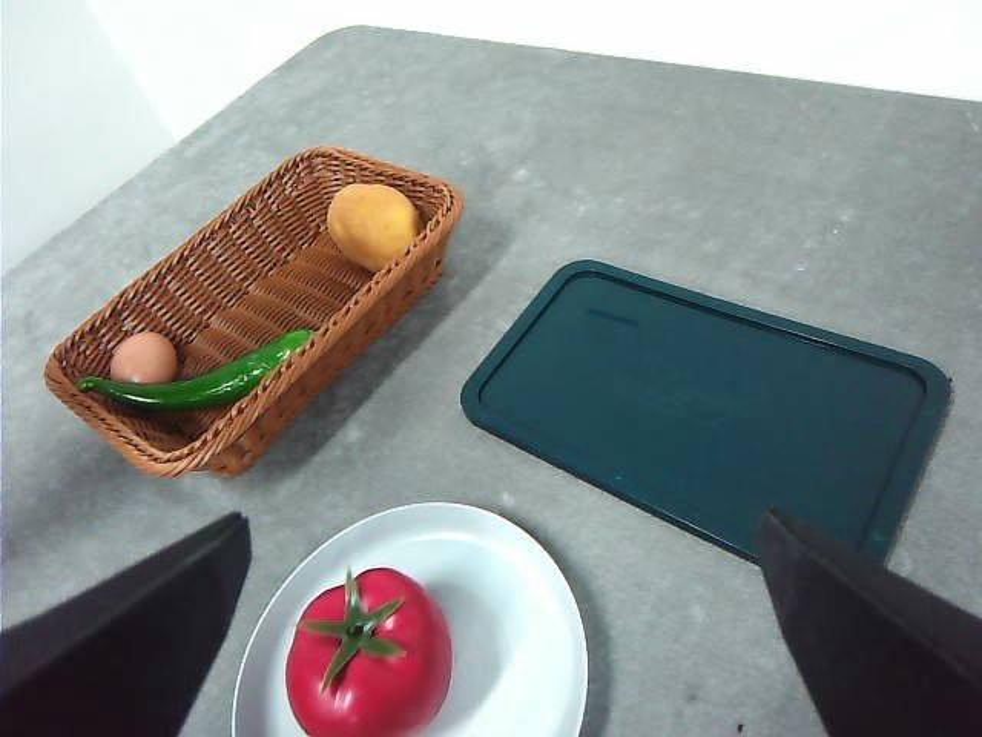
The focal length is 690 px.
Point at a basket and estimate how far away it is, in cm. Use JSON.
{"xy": [261, 272], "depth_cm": 58.6}
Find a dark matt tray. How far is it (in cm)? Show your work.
Pixel: (711, 410)
Edges: (488, 355), (917, 483)
Apparent size = √((917 − 488)² + (483 − 355)²) = 448 px
True size ≈ 26.6 cm
Depth = focal length × true size ÷ apparent size = 690 × 26.6 ÷ 448 = 41.0 cm
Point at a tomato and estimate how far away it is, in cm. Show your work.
Pixel: (370, 659)
Edges: (289, 652), (450, 652)
Apparent size = 450 − 289 = 161 px
True size ≈ 7.5 cm
Depth = focal length × true size ÷ apparent size = 690 × 7.5 ÷ 161 = 32.1 cm
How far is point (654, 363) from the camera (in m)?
0.454
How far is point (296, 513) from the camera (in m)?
0.445
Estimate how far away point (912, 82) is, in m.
0.574
